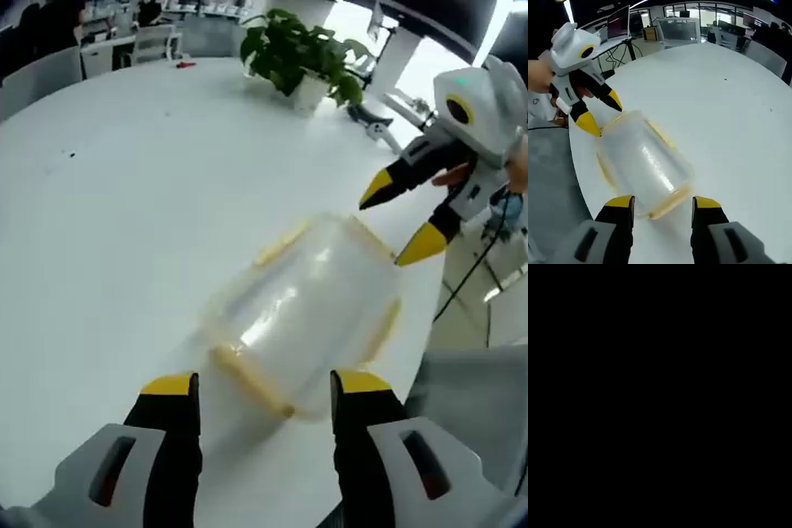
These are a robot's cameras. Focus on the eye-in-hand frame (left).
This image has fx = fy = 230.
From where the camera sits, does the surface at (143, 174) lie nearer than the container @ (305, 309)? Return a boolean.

false

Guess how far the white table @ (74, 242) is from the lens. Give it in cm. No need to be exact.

20

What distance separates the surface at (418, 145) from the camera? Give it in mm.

169

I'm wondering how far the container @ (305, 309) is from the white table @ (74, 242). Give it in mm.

272

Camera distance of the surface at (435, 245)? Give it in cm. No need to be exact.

15

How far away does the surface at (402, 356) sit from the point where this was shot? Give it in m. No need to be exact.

0.24

